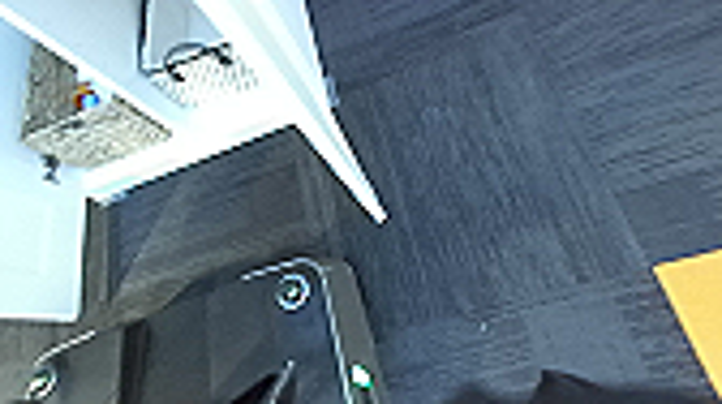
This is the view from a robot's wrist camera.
Question: What depth does the camera see the point at (83, 285) at? In inches, please.
Answer: I'd estimate 42.8 inches.

Question: I'd like to know the distance between the point at (453, 350) and the point at (401, 75). In inches, please.
Answer: Estimated: 27.3 inches.

Question: Is the point at (401, 75) or is the point at (453, 350) the farther one from the camera?
Answer: The point at (401, 75), I'd say.

